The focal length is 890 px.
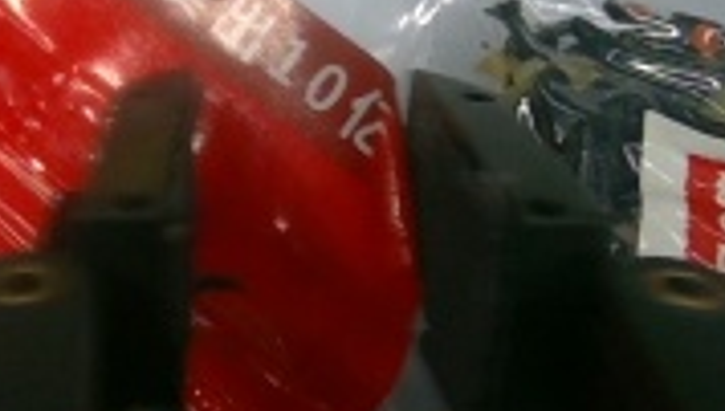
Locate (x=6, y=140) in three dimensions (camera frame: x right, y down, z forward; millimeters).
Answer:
(-47, -8, 110)

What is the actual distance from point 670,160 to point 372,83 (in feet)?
0.20

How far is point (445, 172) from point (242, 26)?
0.085 feet

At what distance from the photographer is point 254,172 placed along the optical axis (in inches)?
3.57

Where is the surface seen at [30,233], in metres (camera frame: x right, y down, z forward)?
(-0.036, 0.003, 0.093)

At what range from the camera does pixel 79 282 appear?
0.223 feet

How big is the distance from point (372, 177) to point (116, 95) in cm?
2.9

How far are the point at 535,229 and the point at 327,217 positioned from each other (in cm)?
2.5

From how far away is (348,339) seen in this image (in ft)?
0.33

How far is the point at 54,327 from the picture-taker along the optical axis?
63mm

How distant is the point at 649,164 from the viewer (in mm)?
136

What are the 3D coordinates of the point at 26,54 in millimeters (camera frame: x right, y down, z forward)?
(-45, -20, 113)

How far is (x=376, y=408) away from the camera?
0.11 meters

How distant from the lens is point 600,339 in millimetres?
76

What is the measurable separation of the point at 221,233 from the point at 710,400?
0.05 m

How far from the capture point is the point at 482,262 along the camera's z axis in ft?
0.26

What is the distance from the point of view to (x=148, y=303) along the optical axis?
0.236 feet
